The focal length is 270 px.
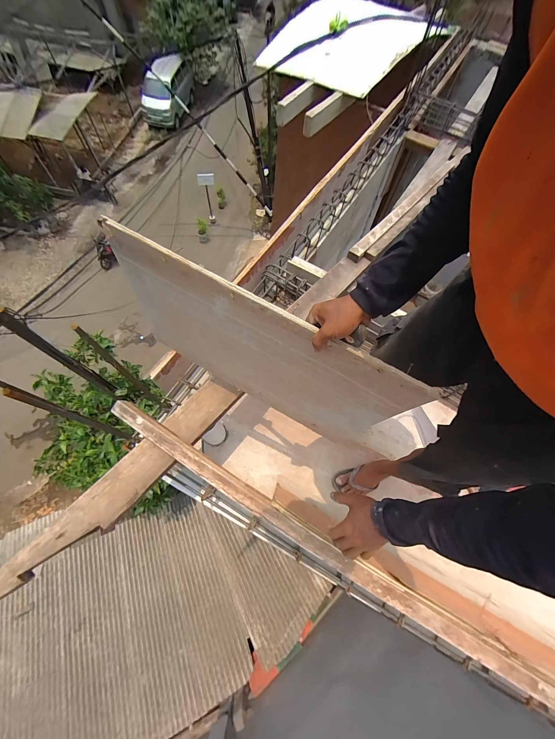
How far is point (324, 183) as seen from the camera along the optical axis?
143.8 centimetres

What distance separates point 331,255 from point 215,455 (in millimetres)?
1606

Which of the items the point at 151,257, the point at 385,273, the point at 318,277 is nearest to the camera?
the point at 385,273

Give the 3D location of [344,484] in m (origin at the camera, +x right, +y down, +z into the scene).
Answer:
(0.258, 0.445, 1.050)

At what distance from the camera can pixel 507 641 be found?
583 mm

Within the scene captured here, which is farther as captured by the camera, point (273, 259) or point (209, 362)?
point (273, 259)

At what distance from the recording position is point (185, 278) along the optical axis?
1.703ft

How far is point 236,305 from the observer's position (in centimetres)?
51.2

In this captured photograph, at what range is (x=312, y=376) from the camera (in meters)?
0.588

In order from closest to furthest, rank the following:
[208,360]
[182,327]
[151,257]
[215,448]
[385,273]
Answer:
[385,273] < [151,257] < [182,327] < [208,360] < [215,448]

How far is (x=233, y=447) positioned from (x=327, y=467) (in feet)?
1.282

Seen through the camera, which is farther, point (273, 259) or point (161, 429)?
point (273, 259)

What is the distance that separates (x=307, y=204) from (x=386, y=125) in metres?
1.015

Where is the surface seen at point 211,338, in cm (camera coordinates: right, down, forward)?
(-16.2, -7.6, 67.1)

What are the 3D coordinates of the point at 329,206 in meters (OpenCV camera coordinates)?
(0.289, -0.907, 1.514)

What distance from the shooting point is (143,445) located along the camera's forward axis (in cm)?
74.9

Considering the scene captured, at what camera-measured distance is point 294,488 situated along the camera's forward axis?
104.6 centimetres

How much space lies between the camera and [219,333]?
0.634 meters

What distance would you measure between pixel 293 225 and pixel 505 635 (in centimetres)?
154.6

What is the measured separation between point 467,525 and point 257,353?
1.545ft

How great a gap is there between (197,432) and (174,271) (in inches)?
18.20

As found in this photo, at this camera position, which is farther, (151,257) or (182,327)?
(182,327)

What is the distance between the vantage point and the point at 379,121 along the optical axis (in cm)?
166.8
